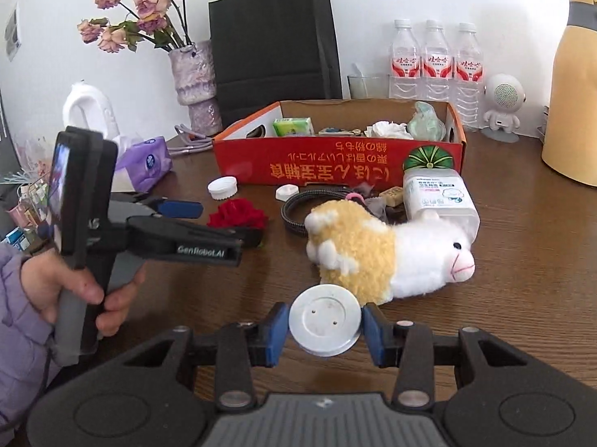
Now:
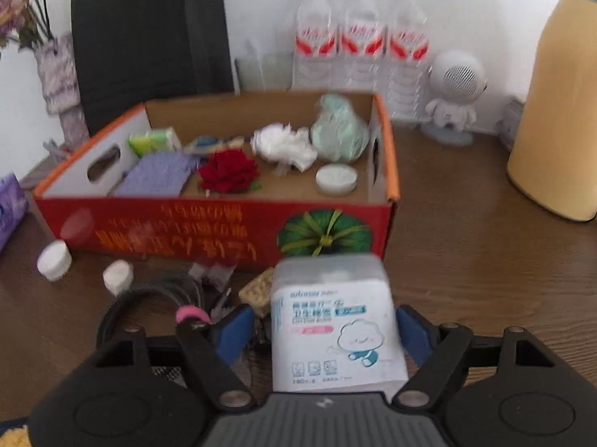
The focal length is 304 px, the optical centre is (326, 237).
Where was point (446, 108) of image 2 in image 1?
[497, 116]
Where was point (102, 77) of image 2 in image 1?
[240, 78]
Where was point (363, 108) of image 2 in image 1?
[441, 113]
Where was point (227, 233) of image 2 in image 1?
[374, 161]
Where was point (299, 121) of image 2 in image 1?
[399, 120]
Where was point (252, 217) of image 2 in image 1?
[391, 150]
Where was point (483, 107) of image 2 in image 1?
[526, 117]
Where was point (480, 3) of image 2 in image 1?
[517, 36]
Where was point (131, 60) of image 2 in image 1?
[269, 68]
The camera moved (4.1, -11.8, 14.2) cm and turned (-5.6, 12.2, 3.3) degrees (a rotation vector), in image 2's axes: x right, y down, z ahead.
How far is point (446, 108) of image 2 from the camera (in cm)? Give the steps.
In image 1: (497, 116)
Lens distortion: too large to triangulate
Depth ≈ 38.2 cm
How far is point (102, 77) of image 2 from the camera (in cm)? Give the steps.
In image 1: (240, 78)
Lens distortion: too large to triangulate
Depth ≈ 33.0 cm
